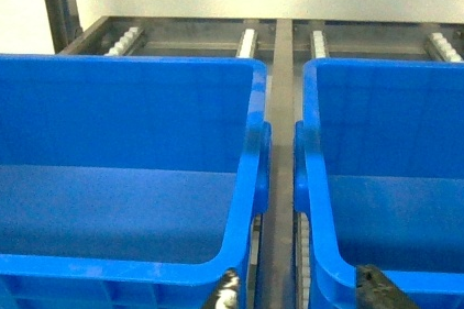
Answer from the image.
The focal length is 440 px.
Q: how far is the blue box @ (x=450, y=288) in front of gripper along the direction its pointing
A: 10.3cm
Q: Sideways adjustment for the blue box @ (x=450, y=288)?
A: Right by 9.5cm
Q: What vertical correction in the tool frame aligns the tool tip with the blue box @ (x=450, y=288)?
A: Down by 10.2cm
